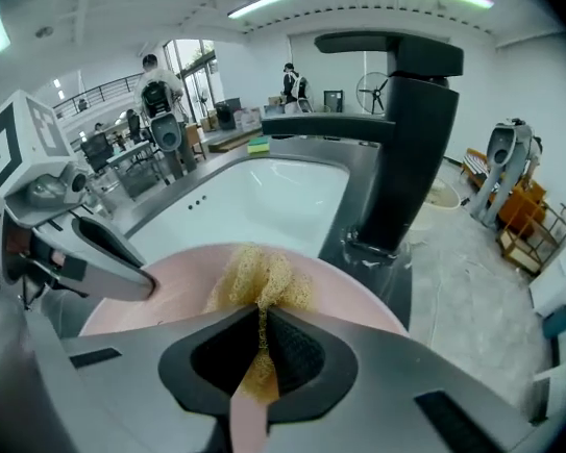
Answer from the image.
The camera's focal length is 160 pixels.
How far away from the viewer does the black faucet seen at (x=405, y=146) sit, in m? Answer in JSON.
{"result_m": 0.083}
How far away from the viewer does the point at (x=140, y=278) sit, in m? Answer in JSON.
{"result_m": 0.091}
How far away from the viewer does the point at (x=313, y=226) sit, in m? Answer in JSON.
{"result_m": 0.341}
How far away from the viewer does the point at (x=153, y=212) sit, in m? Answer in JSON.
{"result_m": 0.250}
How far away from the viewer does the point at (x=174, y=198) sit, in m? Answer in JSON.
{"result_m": 0.283}
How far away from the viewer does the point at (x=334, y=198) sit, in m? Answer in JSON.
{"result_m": 0.327}
